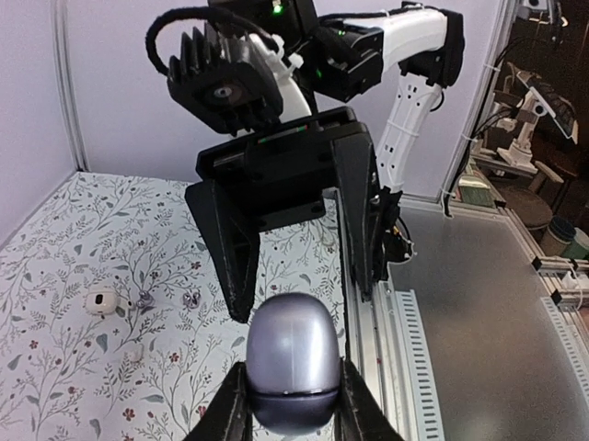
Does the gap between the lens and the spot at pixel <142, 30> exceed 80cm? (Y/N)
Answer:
N
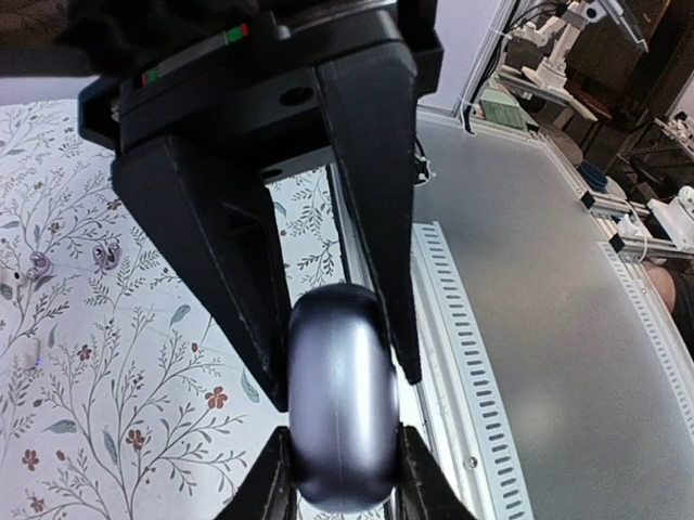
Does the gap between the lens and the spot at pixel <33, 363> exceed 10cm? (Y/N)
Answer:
Y
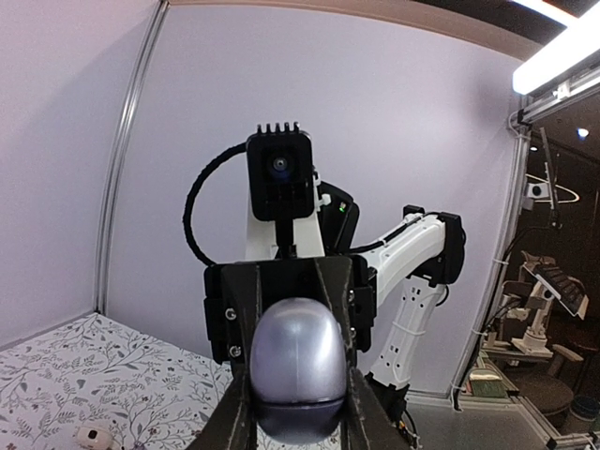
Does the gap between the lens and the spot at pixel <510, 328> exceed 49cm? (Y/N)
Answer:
Y
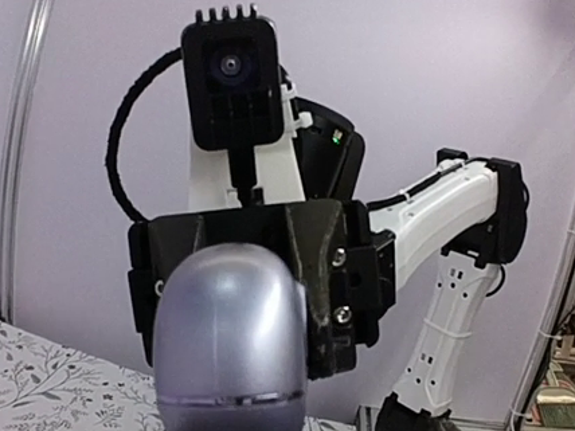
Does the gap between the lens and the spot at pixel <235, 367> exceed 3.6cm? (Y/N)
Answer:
Y
